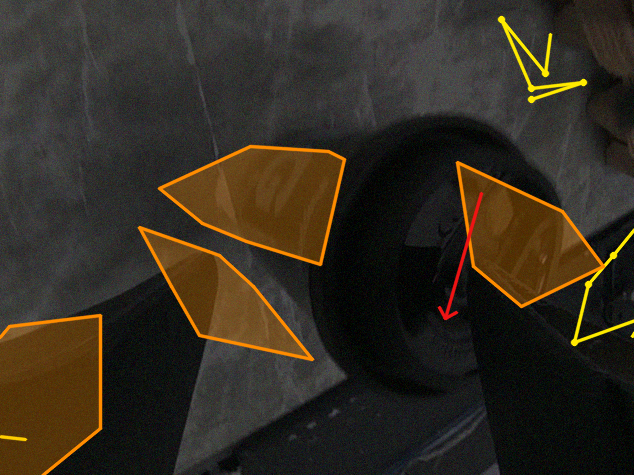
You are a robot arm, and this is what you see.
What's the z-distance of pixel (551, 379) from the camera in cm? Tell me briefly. Estimated at 8.3 cm.
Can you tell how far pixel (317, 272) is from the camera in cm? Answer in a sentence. The camera is 14.1 cm from pixel (317, 272).
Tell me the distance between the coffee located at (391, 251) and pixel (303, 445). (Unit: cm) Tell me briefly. Approximately 18.2 cm.
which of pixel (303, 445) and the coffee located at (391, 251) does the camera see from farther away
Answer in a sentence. It would be pixel (303, 445).
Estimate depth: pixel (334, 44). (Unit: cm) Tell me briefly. Around 23.4 cm.
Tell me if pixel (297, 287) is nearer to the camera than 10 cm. No
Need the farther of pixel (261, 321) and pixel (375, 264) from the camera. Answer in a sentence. Pixel (261, 321) is the more distant one.
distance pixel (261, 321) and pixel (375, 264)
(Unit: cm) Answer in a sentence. That's roughly 12.6 cm.
